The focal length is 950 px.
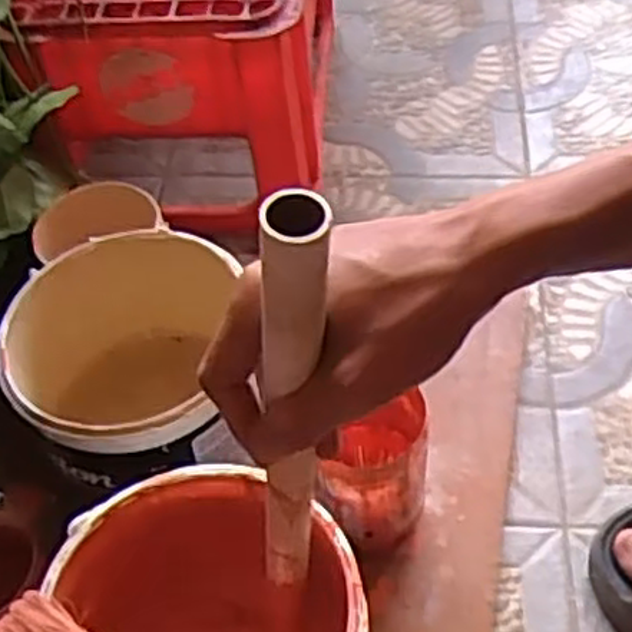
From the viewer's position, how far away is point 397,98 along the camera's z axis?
1.10m

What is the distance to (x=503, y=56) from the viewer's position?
44.40 inches

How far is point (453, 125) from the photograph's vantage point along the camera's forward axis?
1063 millimetres

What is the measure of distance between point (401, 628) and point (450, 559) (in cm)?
6.7

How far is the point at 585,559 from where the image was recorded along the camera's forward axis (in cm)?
73.9

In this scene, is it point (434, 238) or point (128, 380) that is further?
point (128, 380)

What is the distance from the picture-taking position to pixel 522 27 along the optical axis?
116.6 cm

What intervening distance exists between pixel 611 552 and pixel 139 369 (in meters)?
0.41

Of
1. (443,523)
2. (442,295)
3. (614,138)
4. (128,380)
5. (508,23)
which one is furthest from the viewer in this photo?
(508,23)

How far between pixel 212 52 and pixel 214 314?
8.76 inches

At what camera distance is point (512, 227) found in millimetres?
336

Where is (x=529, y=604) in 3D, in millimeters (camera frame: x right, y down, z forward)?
(160, 215, 725)

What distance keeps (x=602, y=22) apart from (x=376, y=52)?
0.942 ft

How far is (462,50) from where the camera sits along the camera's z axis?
3.742 feet

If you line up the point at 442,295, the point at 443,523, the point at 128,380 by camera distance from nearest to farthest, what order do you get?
the point at 442,295, the point at 443,523, the point at 128,380

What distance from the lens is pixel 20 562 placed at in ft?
2.27

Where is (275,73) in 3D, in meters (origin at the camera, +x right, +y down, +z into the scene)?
(-0.035, -0.212, 0.815)

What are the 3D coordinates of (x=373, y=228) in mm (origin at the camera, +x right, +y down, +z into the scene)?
(22, -34, 362)

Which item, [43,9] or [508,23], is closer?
[43,9]

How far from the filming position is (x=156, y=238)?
2.396ft

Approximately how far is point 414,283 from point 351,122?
2.531 ft

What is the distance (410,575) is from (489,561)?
0.06 m

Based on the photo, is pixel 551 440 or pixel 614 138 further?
pixel 614 138
